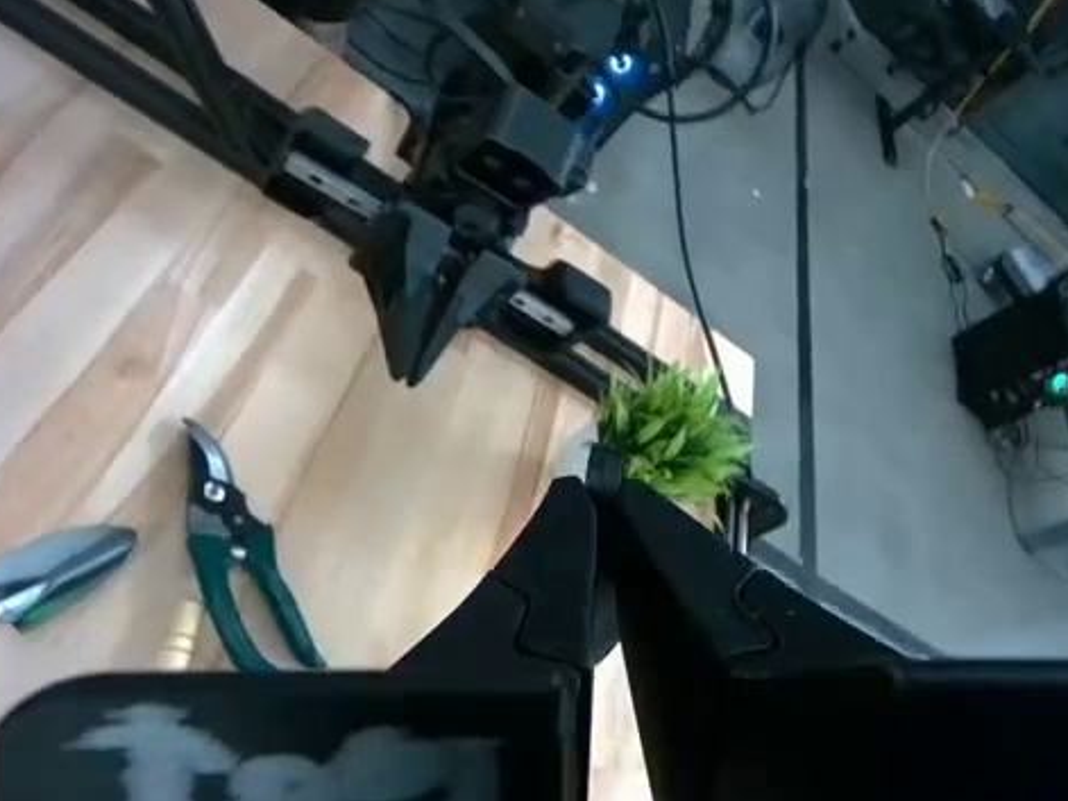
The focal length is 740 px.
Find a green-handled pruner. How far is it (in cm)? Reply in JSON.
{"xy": [227, 536], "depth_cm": 41.7}
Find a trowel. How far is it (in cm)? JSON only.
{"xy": [41, 577], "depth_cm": 36.4}
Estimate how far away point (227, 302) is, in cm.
49.6
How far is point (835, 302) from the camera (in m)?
2.914
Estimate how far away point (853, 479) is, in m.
2.429
